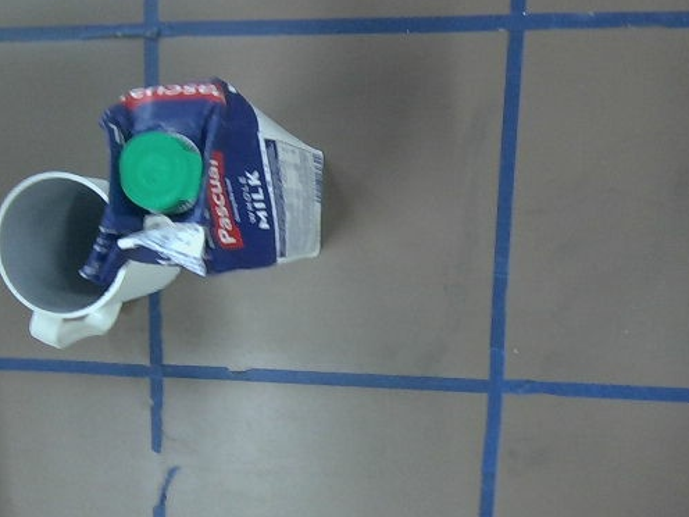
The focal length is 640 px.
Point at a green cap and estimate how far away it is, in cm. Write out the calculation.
Position in the image: (161, 164)
Edge pixels: (120, 172), (203, 172)
Size in pixels = 203 - 120 = 83 px
Actual size ≈ 3.4 cm
Depth = focal length × actual size / size in pixels = 640 × 3.4 / 83 = 26.2 cm
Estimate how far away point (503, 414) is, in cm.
44.6
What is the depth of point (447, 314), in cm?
44.0
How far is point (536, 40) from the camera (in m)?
0.41
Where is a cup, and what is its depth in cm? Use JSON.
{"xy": [46, 224], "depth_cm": 40.0}
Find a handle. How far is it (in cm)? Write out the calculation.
Position in the image: (56, 331)
Edge pixels: (31, 332), (114, 322)
Size in pixels = √((114 - 31)² + (332 - 322)²) = 84 px
Actual size ≈ 5.1 cm
Depth = focal length × actual size / size in pixels = 640 × 5.1 / 84 = 38.9 cm
